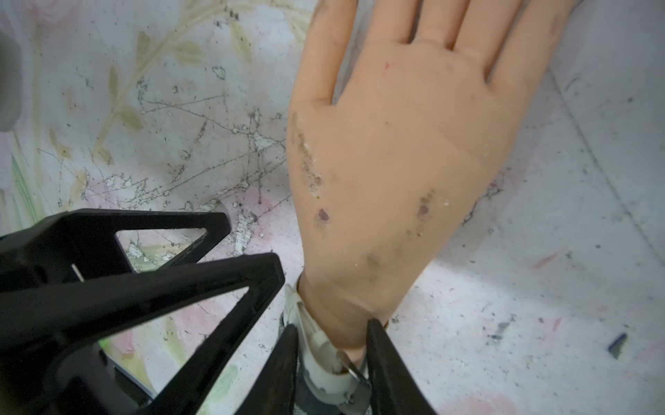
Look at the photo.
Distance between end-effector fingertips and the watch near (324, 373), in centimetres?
1.2
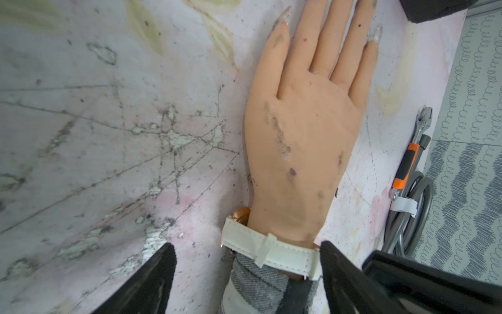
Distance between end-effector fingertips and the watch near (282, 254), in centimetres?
2.8
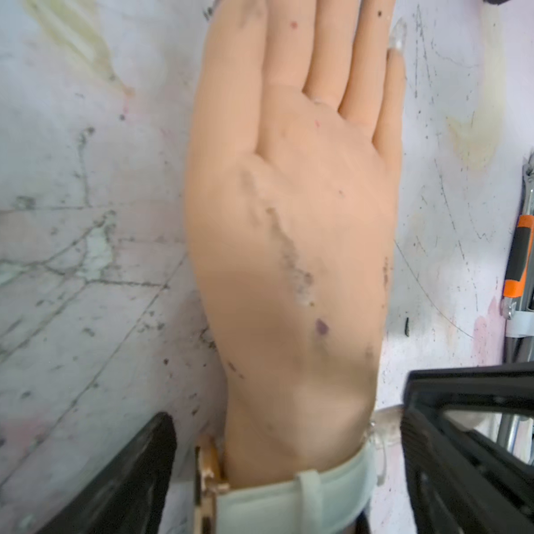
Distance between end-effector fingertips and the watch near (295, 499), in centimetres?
1.9
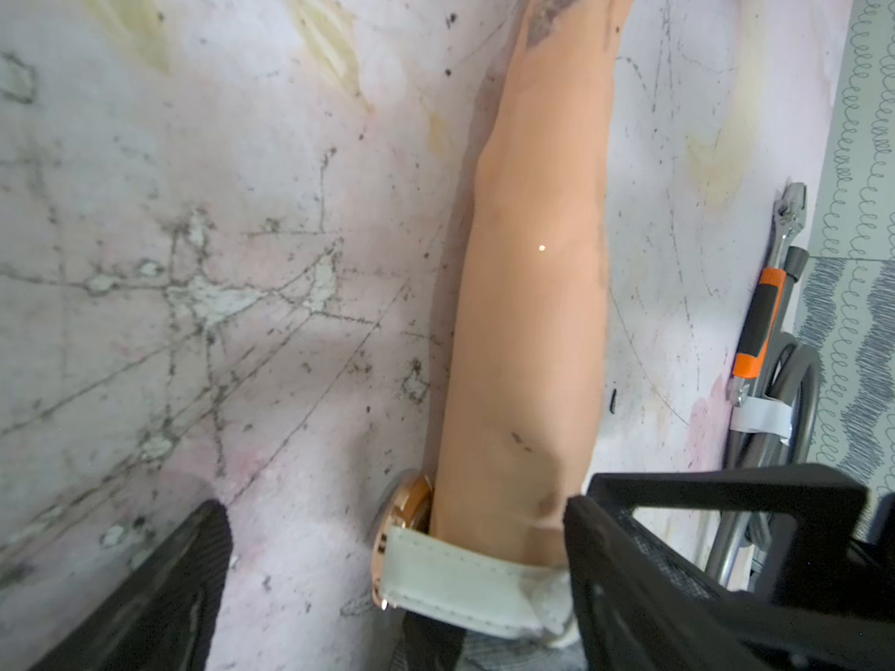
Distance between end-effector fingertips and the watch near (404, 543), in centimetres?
2.3
